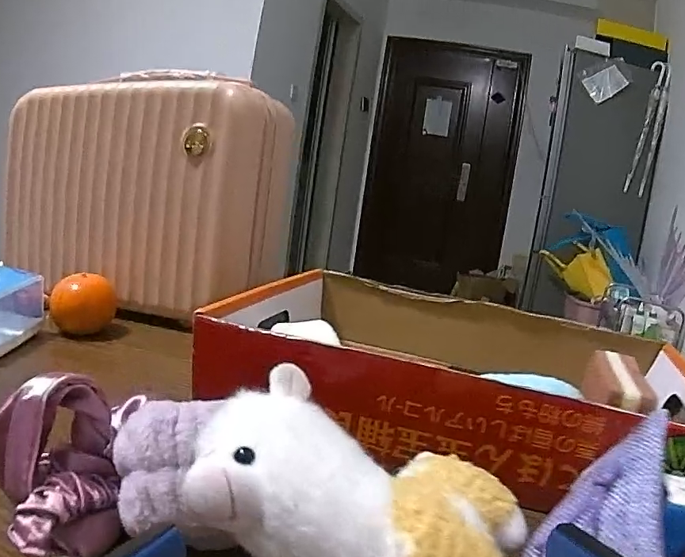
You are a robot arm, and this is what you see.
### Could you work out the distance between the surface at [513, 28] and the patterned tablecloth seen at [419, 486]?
I can't answer that: there isn't a patterned tablecloth in the photo.

### I want to know how far the surface at [415, 478] is from the camera.
approx. 19.9 cm

### Give me the range from the camera to the pink case seen at [145, 197].
approx. 53.8 cm

### From the camera, how far is the nearby plush alpaca seen at [334, 516]?
approx. 17.1 cm

### Range to the red box seen at [445, 420]?
approx. 30.3 cm

### I need to know which is nearer the camera, the surface at [457, 175] or the purple cloth seen at [621, 492].
the purple cloth seen at [621, 492]

